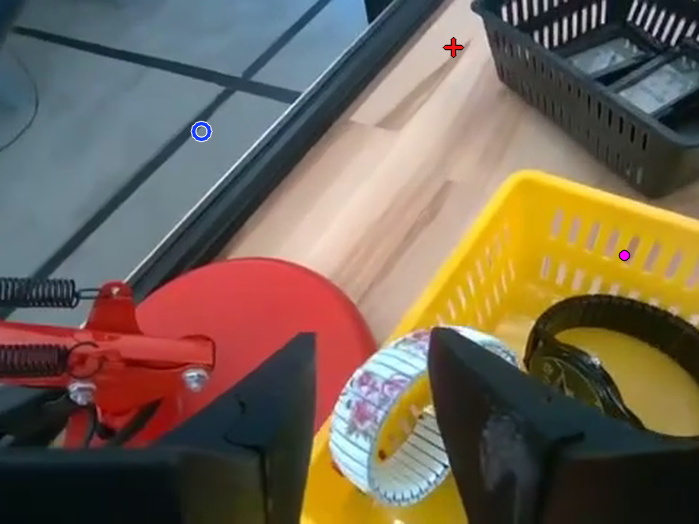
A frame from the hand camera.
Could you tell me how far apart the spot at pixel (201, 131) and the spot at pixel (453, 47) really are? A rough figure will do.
1.72 m

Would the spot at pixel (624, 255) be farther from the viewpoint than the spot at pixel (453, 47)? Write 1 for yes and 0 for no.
0

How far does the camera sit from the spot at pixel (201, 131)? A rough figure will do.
1.88 m

